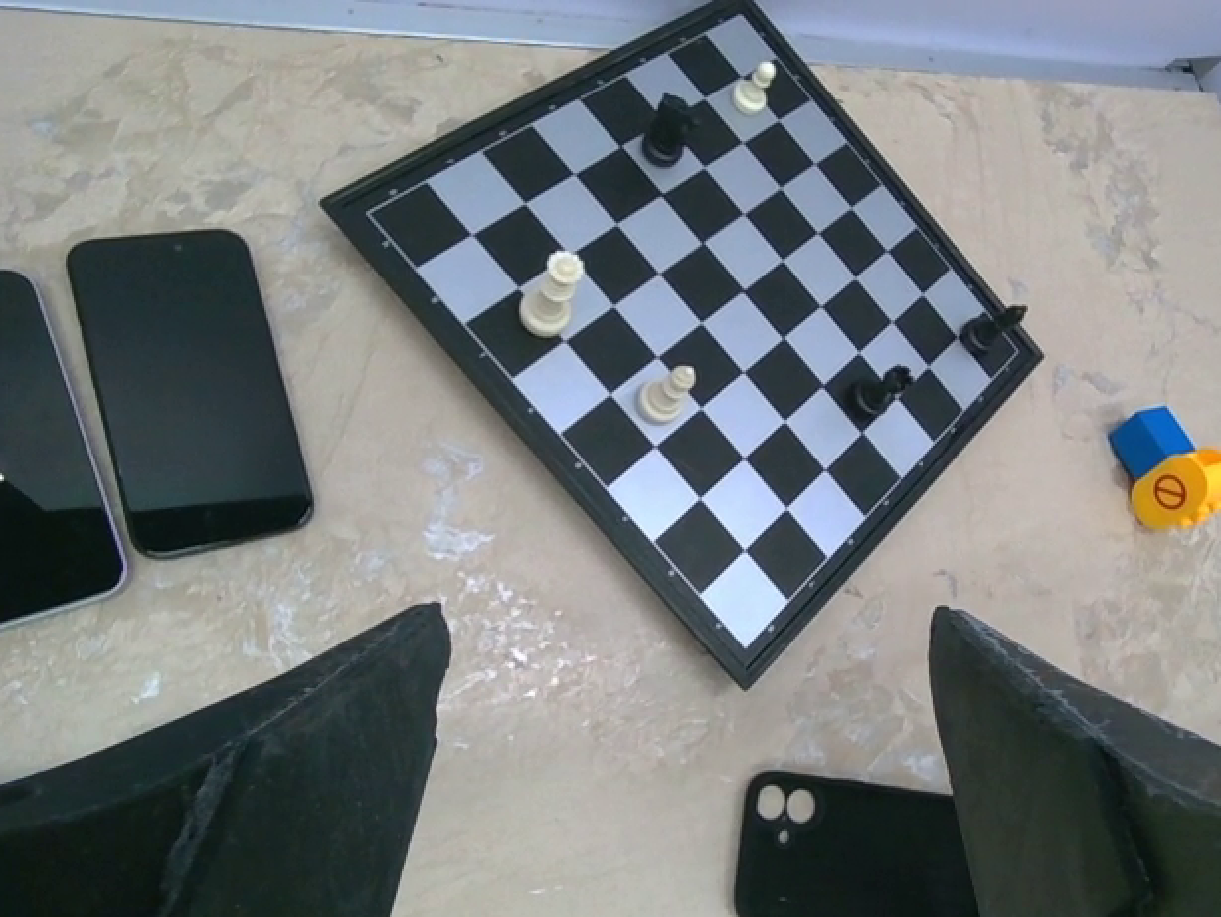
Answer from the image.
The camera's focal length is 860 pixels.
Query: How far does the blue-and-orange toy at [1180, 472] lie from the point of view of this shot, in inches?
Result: 22.1 inches
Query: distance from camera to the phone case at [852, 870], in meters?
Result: 0.441 meters
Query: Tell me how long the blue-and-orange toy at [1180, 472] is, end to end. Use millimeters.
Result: 84 millimeters
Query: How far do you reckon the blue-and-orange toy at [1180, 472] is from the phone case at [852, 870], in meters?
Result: 0.336 meters
